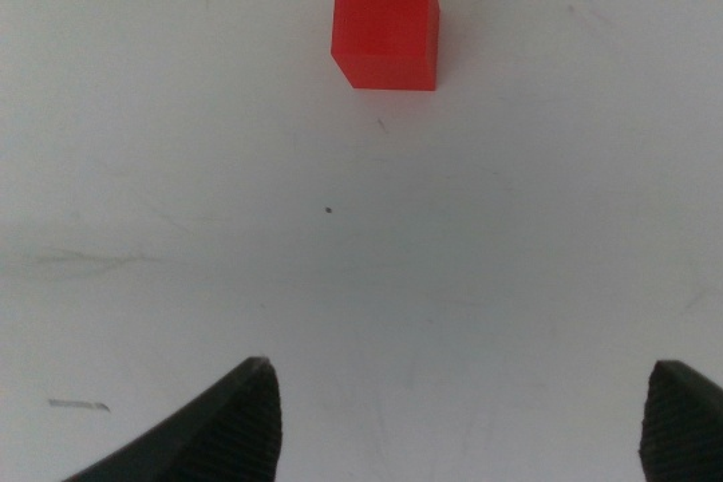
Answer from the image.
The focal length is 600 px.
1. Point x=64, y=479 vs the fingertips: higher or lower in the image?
lower
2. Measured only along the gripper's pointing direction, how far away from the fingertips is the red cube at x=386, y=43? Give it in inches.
7.8 in
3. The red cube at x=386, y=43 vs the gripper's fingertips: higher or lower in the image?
higher
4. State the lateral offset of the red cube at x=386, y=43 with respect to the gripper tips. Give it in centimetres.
2.7 cm left
